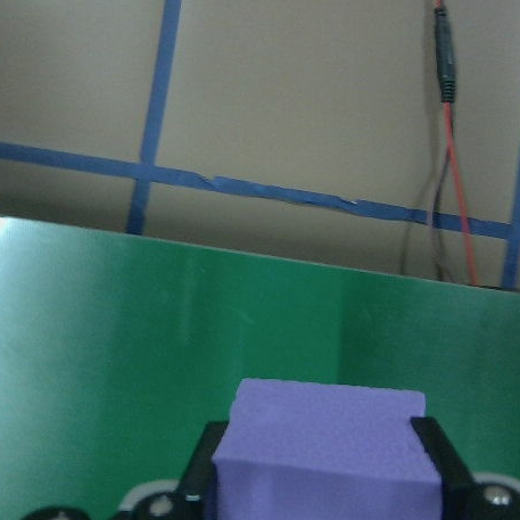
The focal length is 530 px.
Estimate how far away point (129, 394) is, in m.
0.250
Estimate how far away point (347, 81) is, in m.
0.334
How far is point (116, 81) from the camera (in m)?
0.320
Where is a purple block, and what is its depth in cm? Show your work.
Position in the image: (313, 455)
Opposite edges: (215, 454), (426, 454)
Span in the image = 426 − 215 = 211 px
True span ≈ 5.2 cm
Distance from the camera = focal length × true span / span in the image = 530 × 5.2 / 211 = 13.1 cm
